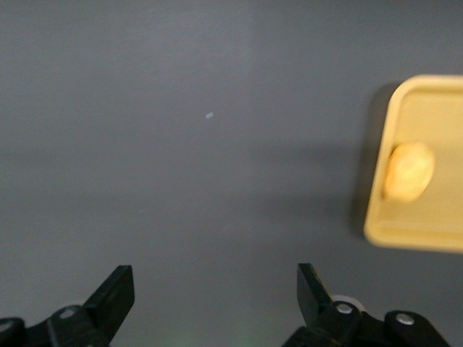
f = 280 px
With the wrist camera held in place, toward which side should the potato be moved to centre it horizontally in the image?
left
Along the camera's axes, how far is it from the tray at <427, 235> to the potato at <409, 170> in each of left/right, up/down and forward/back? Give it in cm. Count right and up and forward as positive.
-6.9, 10.7, -6.3
